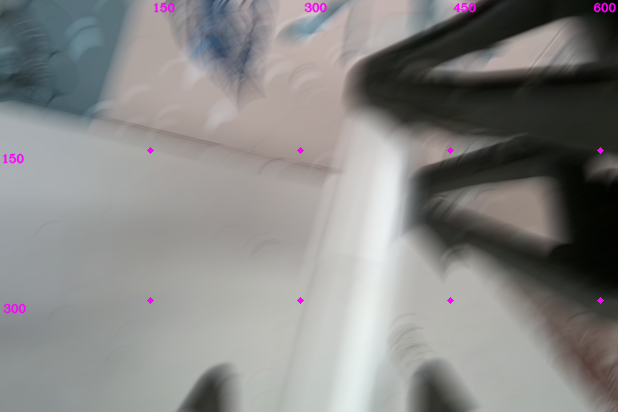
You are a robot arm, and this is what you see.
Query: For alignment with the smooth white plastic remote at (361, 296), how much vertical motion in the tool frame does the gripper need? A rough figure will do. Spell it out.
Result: Up two centimetres.
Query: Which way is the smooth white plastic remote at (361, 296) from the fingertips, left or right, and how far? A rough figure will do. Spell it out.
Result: Right one centimetre.
